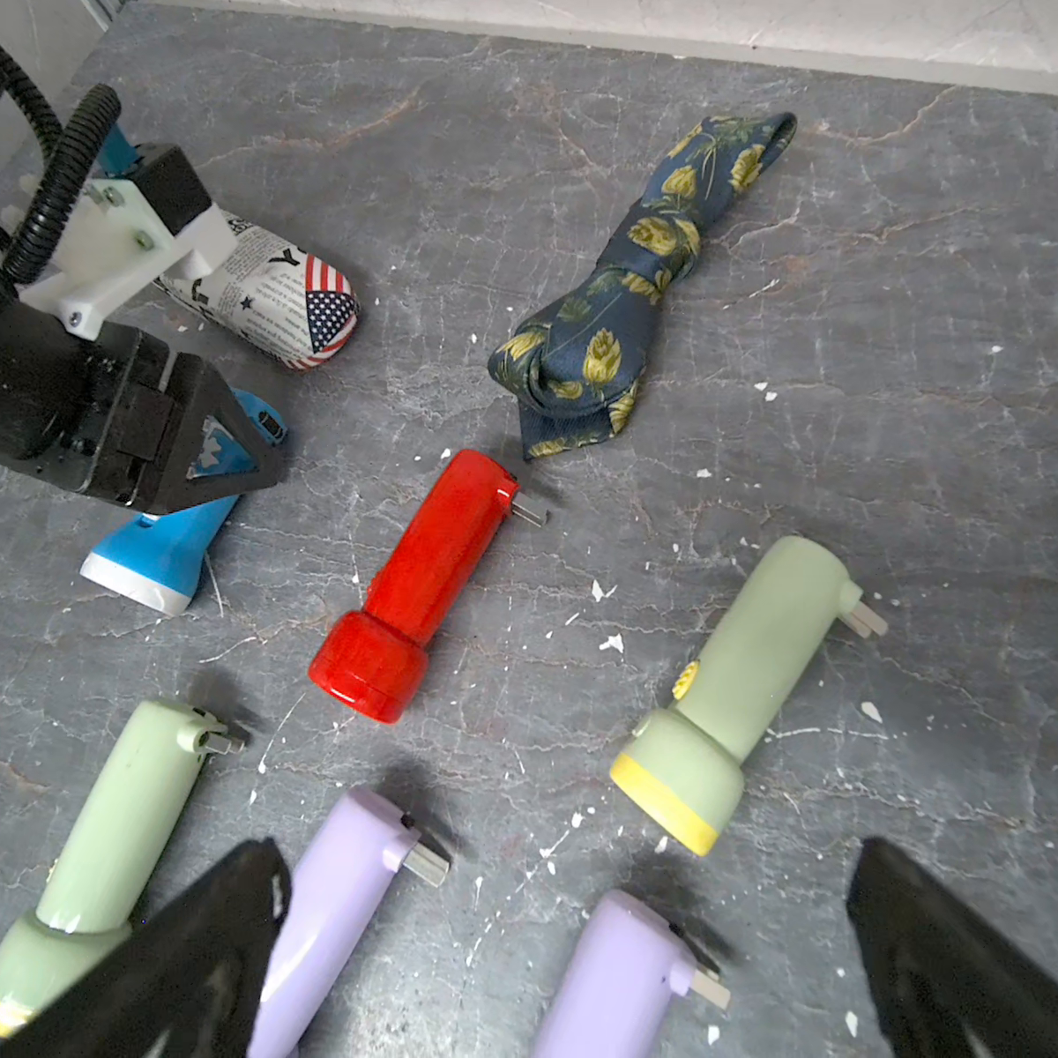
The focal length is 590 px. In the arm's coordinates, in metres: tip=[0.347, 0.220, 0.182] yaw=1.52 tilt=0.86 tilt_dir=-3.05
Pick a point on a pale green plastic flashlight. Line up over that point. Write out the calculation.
Pale green plastic flashlight: pixel (679, 765)
Where the gripper would land: (641, 818)
Gap right in the image: about 0.016 m
Gap up in the image: about 0.018 m
Image right, in the arm's axes = (cos(yaw), sin(yaw)) = (cos(1.52), sin(1.52)) = (0.051, 0.999)
Image up, in the arm's axes = (-sin(yaw), cos(yaw)) = (-0.999, 0.051)
Move = gap right * image right + gap up * image up = 0.016 * (0.051, 0.999) + 0.018 * (-0.999, 0.051) = (-0.017, 0.017) m
New position = tip + move = (0.347, 0.220) + (-0.017, 0.017) = (0.330, 0.237) m
Length of the move = sqrt((-0.017)^2 + 0.017^2) = 0.024 m
Lined up to begin with (within 0.02 m)? 0.024 >= 0.02, so no
